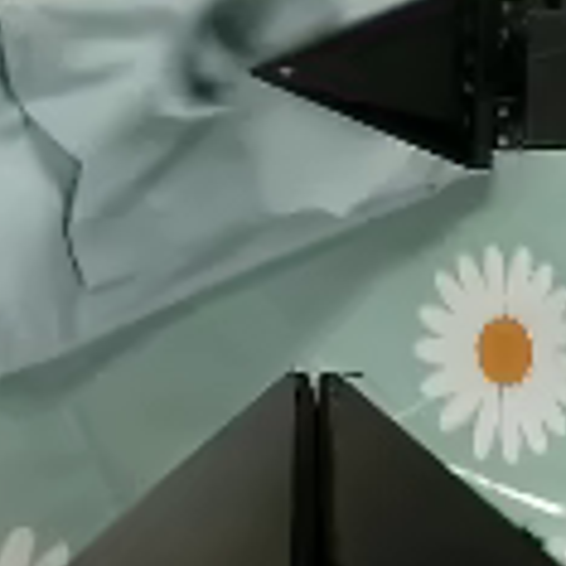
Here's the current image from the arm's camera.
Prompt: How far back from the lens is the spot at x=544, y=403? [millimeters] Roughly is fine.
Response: Approx. 639 mm

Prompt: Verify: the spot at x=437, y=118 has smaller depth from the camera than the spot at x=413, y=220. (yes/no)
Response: Yes

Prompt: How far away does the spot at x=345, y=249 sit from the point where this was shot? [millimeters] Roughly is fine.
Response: Approx. 591 mm

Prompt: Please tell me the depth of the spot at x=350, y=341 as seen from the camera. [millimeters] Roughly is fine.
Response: Approx. 586 mm

